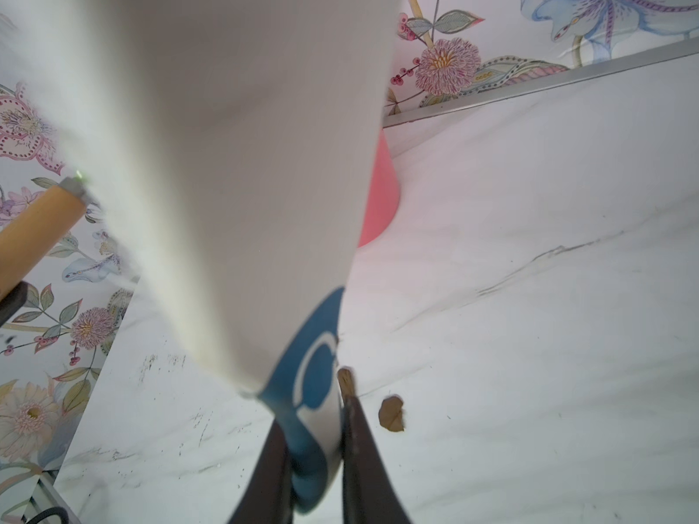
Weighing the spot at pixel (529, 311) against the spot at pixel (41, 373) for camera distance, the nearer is the spot at pixel (529, 311).
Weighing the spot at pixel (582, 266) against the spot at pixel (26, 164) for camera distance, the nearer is the spot at pixel (582, 266).
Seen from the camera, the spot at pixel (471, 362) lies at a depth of 334 mm.
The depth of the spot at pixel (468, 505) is 293 mm.
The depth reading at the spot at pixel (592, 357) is 299 mm.
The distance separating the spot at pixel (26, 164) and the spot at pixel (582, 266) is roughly 925 mm.
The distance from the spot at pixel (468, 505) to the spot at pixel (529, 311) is 183 mm.
